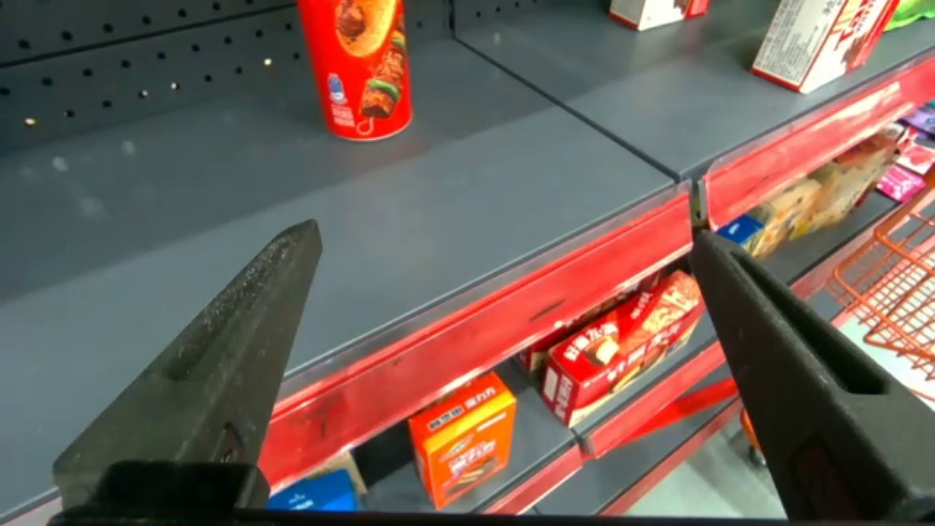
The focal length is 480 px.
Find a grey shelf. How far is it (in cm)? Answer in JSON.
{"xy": [482, 190], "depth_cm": 31.6}
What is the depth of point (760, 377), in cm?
9.5
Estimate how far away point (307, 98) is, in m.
0.398
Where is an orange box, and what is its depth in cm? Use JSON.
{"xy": [466, 437], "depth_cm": 48.3}
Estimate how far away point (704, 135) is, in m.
0.358
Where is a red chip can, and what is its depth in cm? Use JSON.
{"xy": [355, 66], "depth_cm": 31.1}
